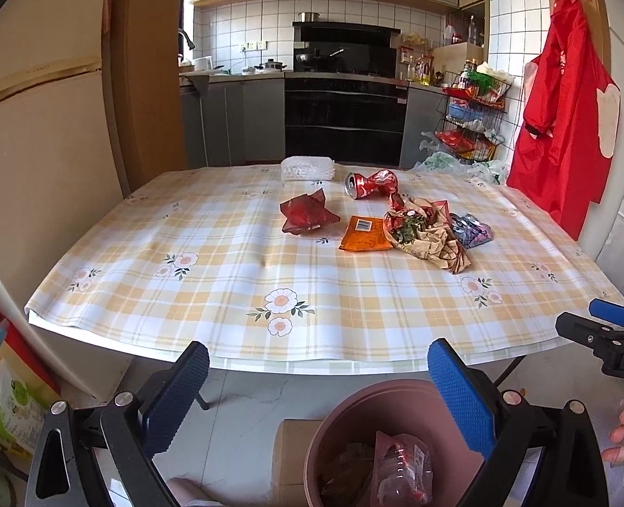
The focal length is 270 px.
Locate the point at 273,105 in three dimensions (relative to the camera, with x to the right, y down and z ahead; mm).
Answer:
(-287, -1099, 1780)

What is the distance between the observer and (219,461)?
1.661 ft

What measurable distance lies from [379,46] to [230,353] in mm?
2511

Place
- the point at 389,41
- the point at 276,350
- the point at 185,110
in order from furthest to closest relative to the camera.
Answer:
the point at 389,41 > the point at 185,110 > the point at 276,350

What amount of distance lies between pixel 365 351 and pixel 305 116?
6.373 ft

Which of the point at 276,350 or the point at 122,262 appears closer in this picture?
the point at 276,350

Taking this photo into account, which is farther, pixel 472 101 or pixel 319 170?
pixel 472 101

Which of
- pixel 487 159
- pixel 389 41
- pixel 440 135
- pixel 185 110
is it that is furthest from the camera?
pixel 389 41

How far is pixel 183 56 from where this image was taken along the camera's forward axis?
1773mm

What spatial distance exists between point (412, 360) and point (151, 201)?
610 mm

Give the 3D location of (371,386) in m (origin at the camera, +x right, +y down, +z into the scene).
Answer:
(0.082, 0.182, 0.334)

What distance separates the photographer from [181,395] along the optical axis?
7.8 cm

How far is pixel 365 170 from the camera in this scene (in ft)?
2.301

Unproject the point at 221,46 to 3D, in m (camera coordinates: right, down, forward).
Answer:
(-0.855, -1.962, 1.894)

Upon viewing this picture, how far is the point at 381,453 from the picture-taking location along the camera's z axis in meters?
0.311

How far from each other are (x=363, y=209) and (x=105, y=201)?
67.4 cm

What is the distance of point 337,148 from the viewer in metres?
1.990

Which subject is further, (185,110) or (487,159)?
(487,159)

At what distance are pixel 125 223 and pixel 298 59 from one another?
6.673ft

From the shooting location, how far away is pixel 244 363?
0.825 ft

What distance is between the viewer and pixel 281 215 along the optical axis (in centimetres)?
48.2

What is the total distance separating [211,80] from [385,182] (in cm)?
121.5

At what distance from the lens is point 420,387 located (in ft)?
1.078
